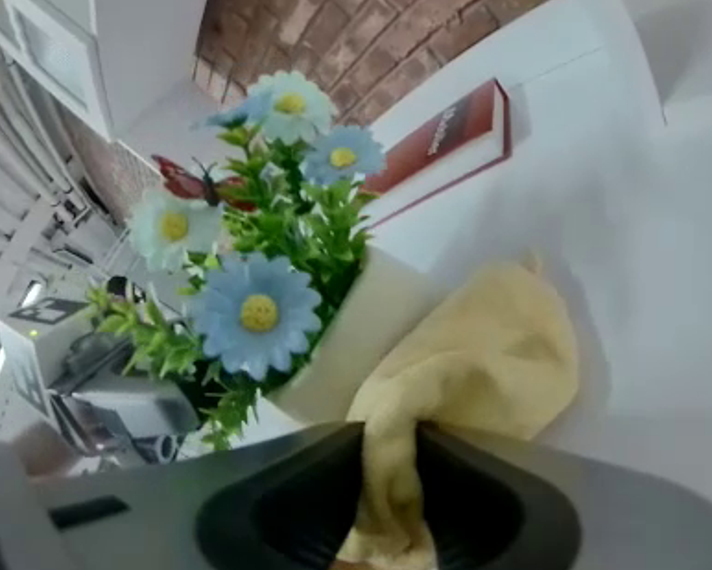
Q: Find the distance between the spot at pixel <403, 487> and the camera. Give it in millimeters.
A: 94 mm.
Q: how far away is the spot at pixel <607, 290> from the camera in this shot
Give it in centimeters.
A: 11 cm.
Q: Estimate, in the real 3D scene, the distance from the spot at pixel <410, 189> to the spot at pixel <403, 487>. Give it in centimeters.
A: 30 cm.
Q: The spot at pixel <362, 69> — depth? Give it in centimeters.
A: 48 cm.
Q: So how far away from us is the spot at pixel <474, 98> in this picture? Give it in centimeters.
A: 29 cm.
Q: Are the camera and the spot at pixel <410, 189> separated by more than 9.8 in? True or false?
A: True.
